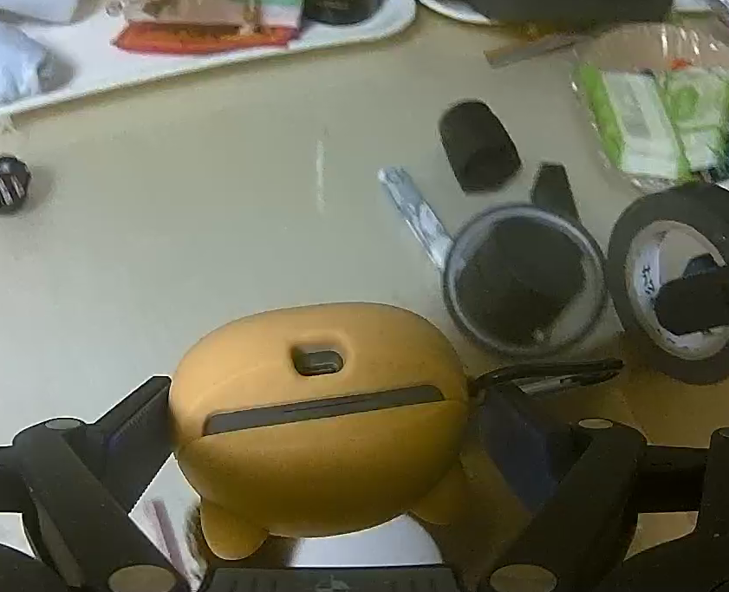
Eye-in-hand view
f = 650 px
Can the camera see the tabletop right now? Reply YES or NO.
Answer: YES
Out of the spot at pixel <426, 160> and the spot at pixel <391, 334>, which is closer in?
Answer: spot at pixel <391, 334>
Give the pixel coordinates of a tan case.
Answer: <318, 427>
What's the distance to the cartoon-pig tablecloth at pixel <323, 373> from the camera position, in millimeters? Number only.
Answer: no cartoon-pig tablecloth in this image
